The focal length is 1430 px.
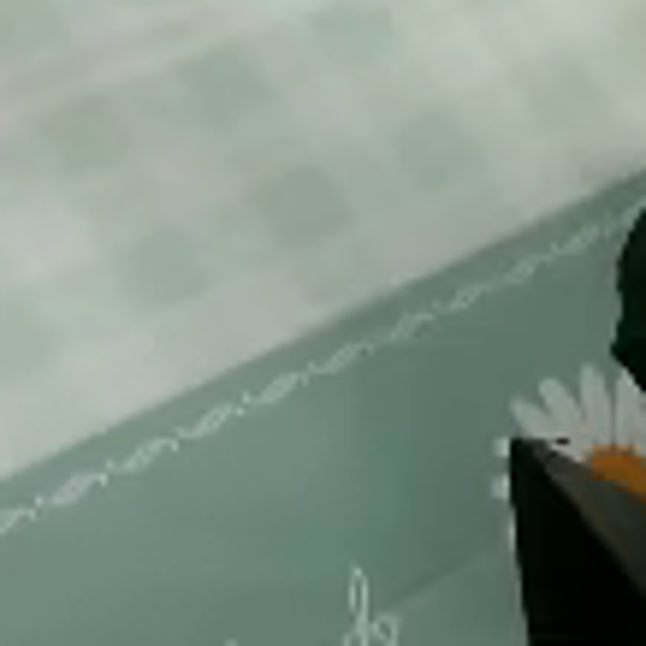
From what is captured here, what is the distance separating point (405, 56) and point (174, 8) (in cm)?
11.9

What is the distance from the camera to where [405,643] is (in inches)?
24.51

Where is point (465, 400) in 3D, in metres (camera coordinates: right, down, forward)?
(0.066, 0.036, 0.665)

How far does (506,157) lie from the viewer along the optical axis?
28.07 inches

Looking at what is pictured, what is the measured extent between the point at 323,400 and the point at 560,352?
118 millimetres

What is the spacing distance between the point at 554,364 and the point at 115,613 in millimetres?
235

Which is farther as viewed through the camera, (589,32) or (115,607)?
(589,32)

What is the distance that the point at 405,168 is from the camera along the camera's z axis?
70.0cm

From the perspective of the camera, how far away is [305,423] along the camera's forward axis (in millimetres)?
646

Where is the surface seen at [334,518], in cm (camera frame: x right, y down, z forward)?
(0.5, 8.6, 63.4)

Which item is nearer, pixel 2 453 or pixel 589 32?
pixel 2 453

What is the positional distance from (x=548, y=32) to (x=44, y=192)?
27.6 cm

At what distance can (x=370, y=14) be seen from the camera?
0.73 metres

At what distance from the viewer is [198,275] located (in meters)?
0.66

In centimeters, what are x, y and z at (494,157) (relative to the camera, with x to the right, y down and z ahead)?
(8.5, -8.3, 71.2)

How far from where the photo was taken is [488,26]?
73.9 centimetres

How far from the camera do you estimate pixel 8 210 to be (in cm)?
65.4

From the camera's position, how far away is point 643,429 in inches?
26.68

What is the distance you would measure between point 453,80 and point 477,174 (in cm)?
5.4

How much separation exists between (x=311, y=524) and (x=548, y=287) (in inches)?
6.57
